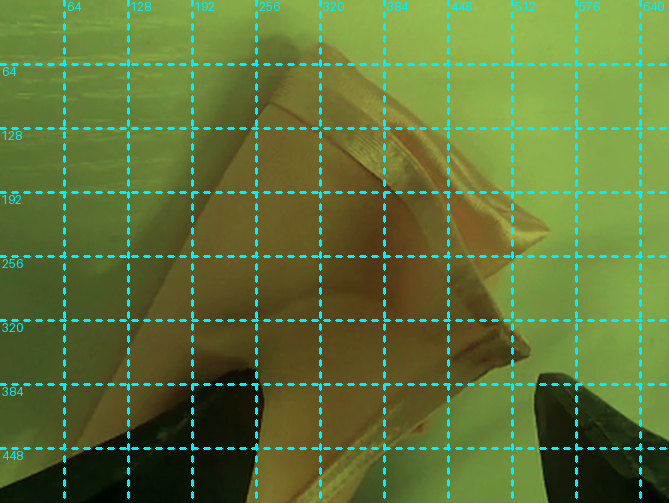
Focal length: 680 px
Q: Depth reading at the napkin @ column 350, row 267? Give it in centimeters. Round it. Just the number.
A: 16
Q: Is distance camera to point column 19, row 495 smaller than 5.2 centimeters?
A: no
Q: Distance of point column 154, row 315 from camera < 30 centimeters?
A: yes
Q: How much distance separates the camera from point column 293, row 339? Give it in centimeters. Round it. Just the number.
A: 16
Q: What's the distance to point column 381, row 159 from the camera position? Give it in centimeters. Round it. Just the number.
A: 15
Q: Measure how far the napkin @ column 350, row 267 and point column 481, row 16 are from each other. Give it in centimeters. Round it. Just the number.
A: 8
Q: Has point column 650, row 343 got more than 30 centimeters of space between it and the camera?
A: yes
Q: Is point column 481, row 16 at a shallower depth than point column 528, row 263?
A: yes
